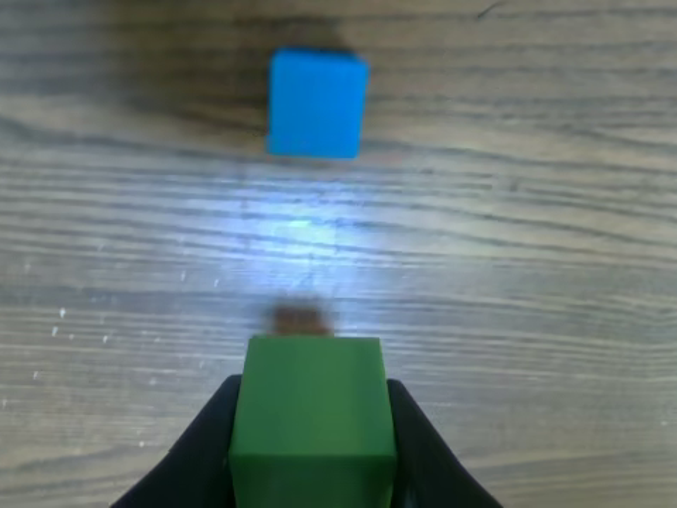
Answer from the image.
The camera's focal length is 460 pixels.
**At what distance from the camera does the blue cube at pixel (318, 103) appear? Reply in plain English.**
Estimated at 13 centimetres.

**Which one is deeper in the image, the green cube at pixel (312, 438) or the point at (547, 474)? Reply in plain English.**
Farther: the point at (547, 474)

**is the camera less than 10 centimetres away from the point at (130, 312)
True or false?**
false

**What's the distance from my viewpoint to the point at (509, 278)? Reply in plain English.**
It's roughly 19 centimetres from the lens.

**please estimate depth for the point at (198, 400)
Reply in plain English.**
About 21 centimetres from the camera.

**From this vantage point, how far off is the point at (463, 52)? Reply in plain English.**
The camera is 15 centimetres from the point at (463, 52).

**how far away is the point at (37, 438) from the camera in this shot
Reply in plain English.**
About 21 centimetres.

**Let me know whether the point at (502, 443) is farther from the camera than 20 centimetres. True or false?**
true

